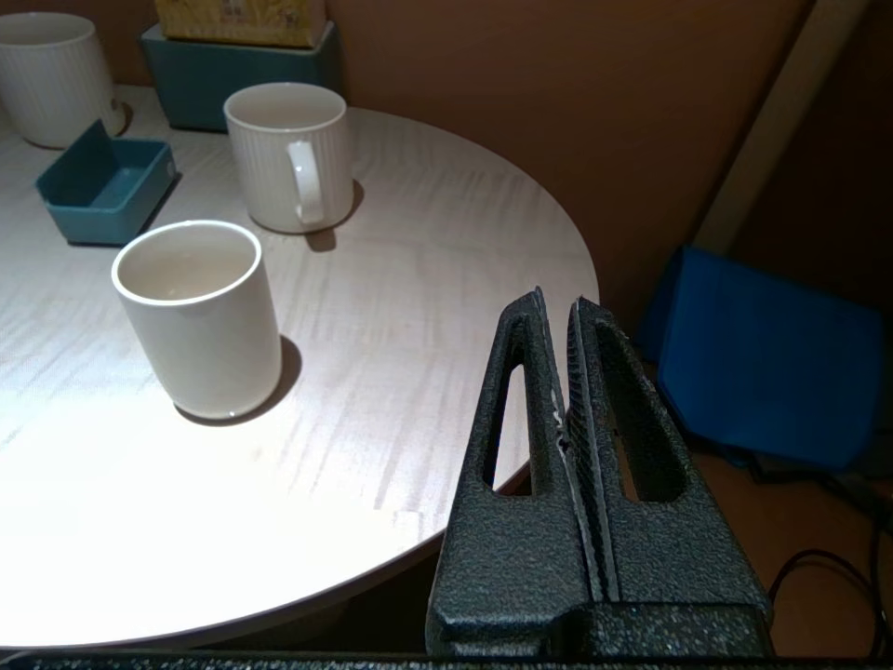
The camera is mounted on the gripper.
Question: 6in of clearance, enough for the smooth white cup at [280, 196]? Answer yes or no.
Answer: Yes.

Question: Sanity check: how long is the smooth white cup at [280, 196] really, in inches? Just the number.
Answer: 5.2

Question: Depth of the smooth white cup at [280, 196] from the viewer, in inches? Just the number.
Answer: 19.4

